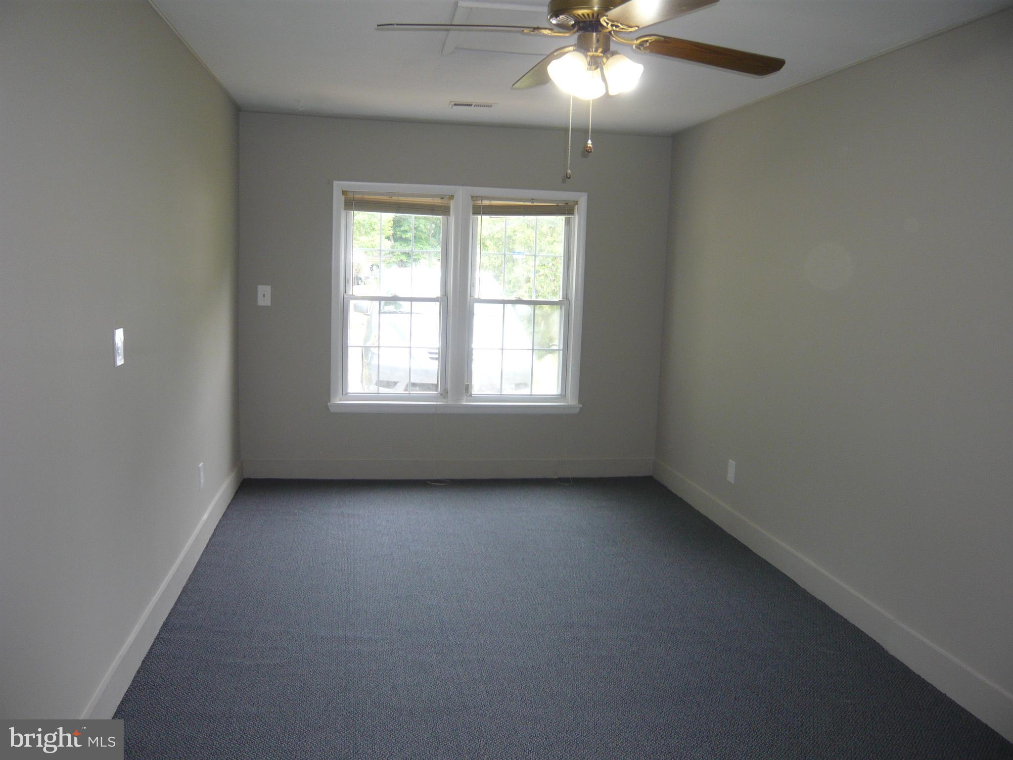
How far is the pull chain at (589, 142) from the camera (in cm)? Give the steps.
Opposite edges: (592, 100), (585, 156)
Actual size ≈ 16.4 cm
Size in pixels = √((592 − 585)² + (156 − 100)²) = 56 px
Focal length ≈ 820 px
Distance from the camera = focal length × actual size / size in pixels = 820 × 16.4 / 56 = 240.1 cm
